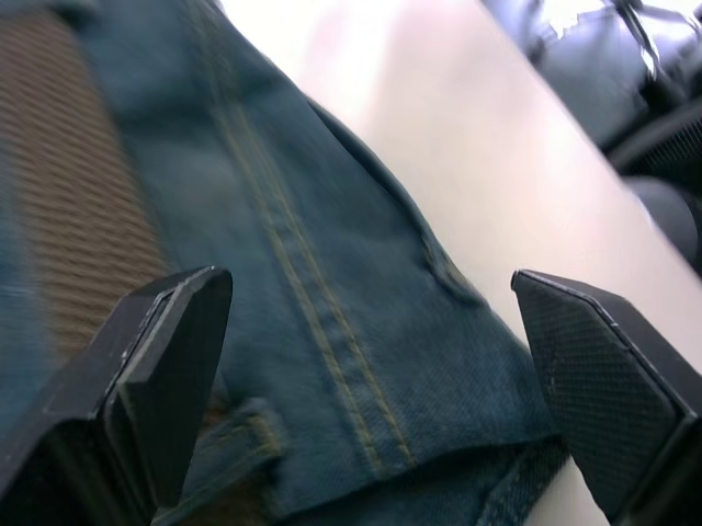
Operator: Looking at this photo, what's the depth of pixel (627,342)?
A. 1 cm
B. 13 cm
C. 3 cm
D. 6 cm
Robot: D
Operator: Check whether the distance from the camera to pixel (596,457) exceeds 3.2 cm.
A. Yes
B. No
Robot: A
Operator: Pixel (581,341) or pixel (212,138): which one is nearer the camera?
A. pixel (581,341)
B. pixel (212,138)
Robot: A
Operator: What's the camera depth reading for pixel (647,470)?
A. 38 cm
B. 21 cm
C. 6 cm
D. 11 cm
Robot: C
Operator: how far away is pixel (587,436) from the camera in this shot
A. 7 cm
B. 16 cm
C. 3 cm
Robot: A
